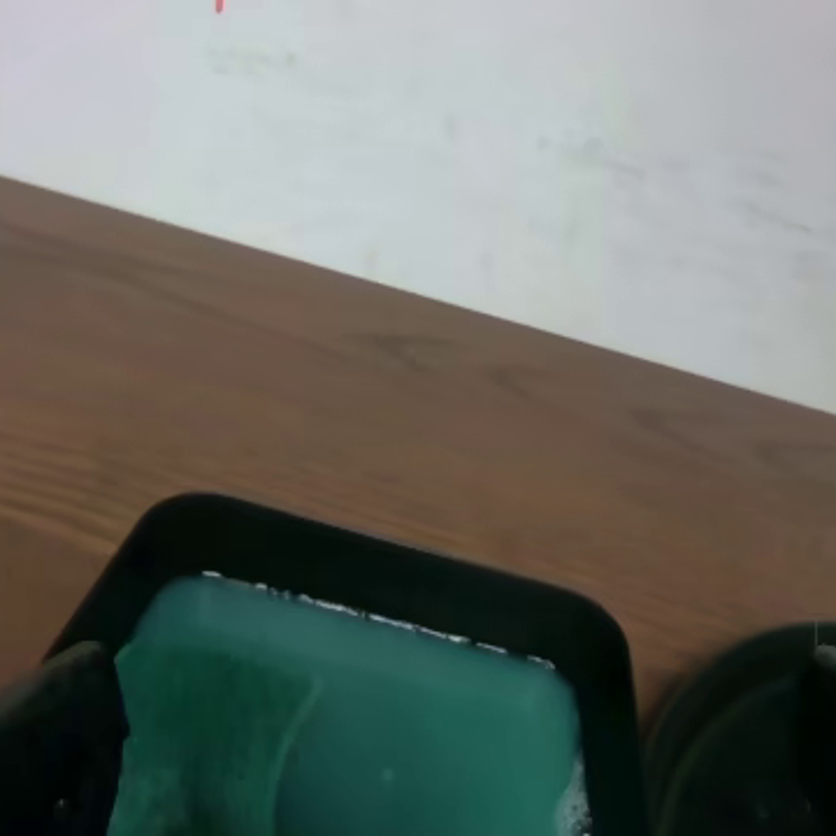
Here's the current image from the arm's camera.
The distance separating the dark green sponge seen at 217,707 from the fingertips is 0.193m.
